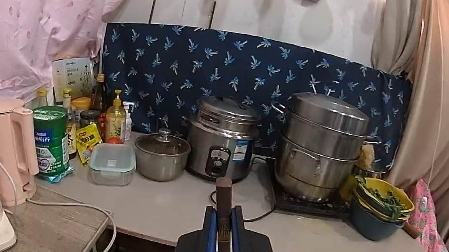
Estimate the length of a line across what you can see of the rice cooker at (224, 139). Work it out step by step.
Actual size ≈ 22.4 cm
Endpoints: (188, 134), (254, 143)
Size in the image = √((254 - 188)² + (143 - 134)²) = 67 px
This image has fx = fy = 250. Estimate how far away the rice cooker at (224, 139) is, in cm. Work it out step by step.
Depth = focal length · actual size / size in the image = 250 · 22.4 / 67 = 83.6 cm
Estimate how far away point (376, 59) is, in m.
1.005
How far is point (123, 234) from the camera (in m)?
0.657
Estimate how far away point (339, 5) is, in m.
0.951
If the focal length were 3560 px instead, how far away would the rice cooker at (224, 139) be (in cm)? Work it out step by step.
Depth = focal length · actual size / size in the image = 3560 · 22.4 / 67 = 1190.2 cm
